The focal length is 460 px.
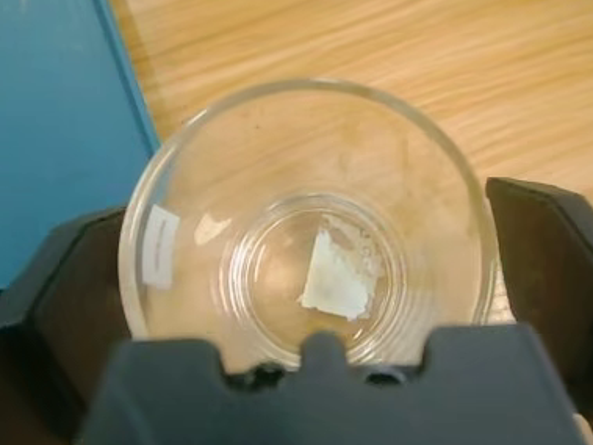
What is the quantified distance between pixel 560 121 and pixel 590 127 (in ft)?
0.037

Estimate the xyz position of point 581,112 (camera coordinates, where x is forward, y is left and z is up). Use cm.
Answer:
(17.4, -10.8, 4.2)

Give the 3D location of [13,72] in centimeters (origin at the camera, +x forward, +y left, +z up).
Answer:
(18.8, 11.1, 5.8)

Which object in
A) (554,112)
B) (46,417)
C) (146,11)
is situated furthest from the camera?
(146,11)

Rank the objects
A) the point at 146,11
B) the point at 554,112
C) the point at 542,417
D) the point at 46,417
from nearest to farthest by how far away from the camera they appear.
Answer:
the point at 542,417 < the point at 46,417 < the point at 554,112 < the point at 146,11

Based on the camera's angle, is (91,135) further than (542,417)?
Yes

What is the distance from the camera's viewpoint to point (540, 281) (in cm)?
9.1

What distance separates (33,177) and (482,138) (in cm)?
16.9

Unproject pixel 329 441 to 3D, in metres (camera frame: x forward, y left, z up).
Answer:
(0.044, -0.003, -0.021)

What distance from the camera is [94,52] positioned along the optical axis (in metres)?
0.188

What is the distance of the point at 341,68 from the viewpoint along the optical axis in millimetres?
184

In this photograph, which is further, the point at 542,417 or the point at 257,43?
the point at 257,43

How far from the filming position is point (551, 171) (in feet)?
0.558

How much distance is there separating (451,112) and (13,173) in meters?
0.167

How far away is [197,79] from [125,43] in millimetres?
34

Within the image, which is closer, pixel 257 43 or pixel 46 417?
pixel 46 417

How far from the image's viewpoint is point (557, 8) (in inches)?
7.18

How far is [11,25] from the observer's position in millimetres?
193

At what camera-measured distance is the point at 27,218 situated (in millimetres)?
175

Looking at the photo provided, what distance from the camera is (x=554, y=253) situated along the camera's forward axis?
8.7 centimetres

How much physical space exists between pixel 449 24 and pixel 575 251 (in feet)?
0.439

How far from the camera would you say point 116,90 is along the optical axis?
0.602ft
